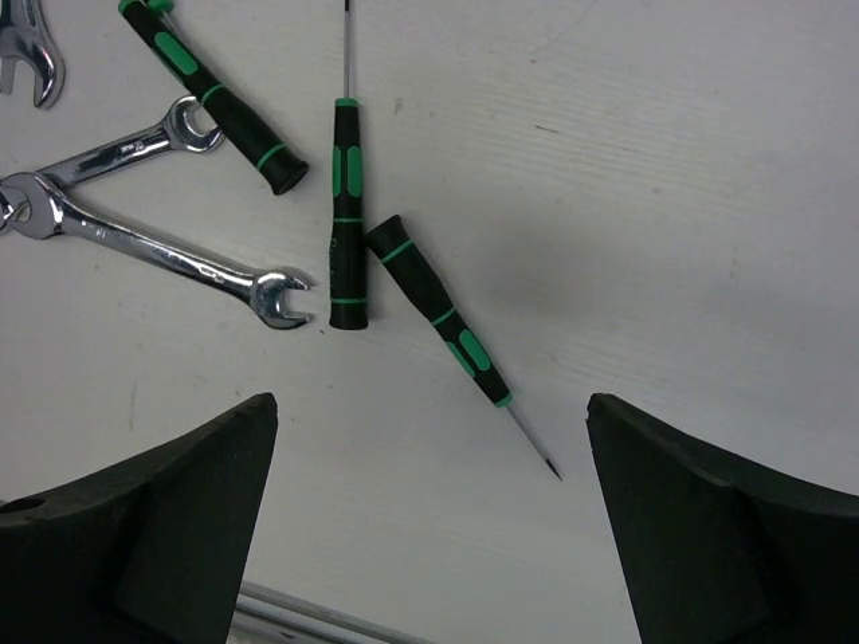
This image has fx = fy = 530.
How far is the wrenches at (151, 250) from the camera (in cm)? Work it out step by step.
True span ≈ 13.3 cm
Opposite edges: (29, 204), (283, 300)
Apparent span = √((283 - 29)² + (300 - 204)²) = 272 px
Depth = focal length × true span / apparent span = 530 × 13.3 / 272 = 25.9 cm
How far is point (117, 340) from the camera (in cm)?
26.9
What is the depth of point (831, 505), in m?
0.069
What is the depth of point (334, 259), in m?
0.227
